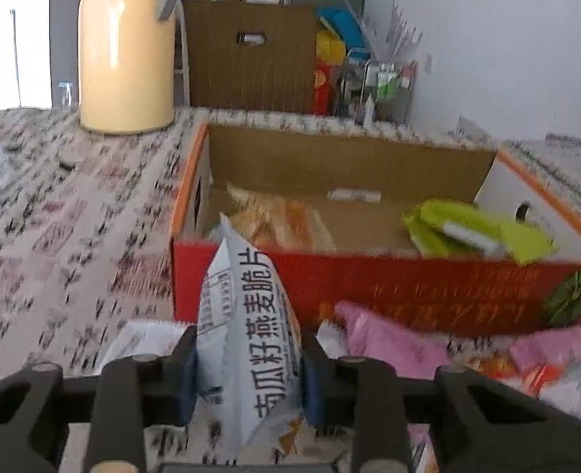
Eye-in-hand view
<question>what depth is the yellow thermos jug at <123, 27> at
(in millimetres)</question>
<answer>about 520 mm</answer>
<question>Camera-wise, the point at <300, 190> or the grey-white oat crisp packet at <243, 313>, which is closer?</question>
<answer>the grey-white oat crisp packet at <243, 313></answer>
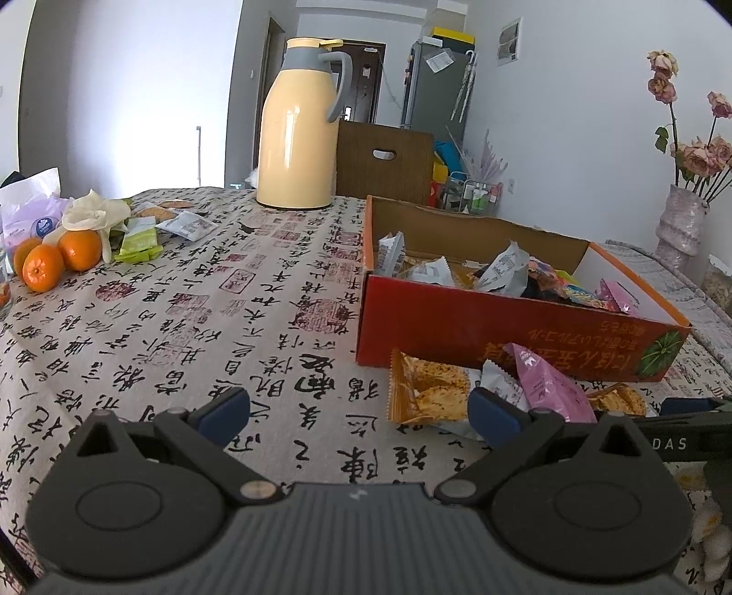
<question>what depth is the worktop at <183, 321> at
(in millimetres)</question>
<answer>about 249 mm</answer>
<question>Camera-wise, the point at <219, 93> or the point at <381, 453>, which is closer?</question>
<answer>the point at <381, 453></answer>
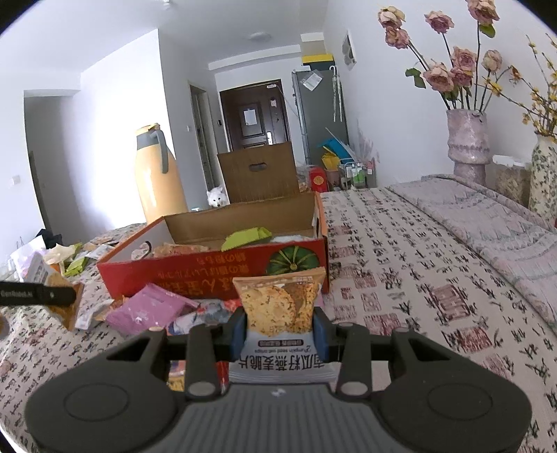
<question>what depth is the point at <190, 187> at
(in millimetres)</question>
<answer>about 2999 mm</answer>
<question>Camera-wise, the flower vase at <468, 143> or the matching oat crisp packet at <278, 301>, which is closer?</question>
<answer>the matching oat crisp packet</answer>
